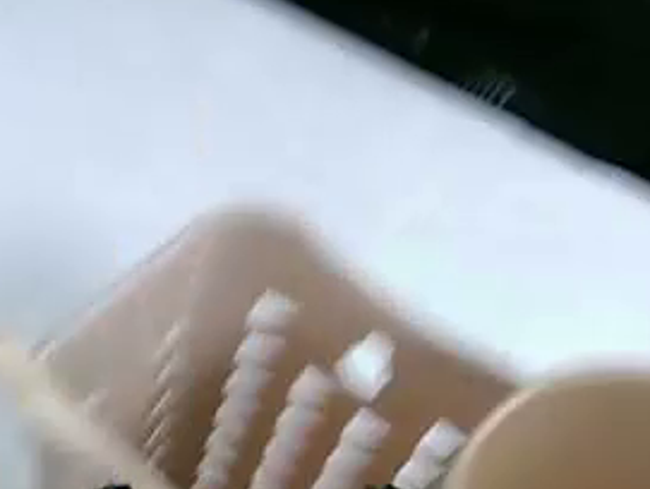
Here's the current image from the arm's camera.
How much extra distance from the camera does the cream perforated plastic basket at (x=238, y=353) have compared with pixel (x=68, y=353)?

~4.8 cm.

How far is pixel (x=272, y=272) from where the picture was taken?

~22.5 cm.

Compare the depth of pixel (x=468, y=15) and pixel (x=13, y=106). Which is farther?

Pixel (x=468, y=15).

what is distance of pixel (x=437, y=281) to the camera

~43.3 cm.

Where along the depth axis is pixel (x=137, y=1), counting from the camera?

~50.3 cm.

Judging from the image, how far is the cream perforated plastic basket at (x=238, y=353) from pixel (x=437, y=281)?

~19.7 cm.

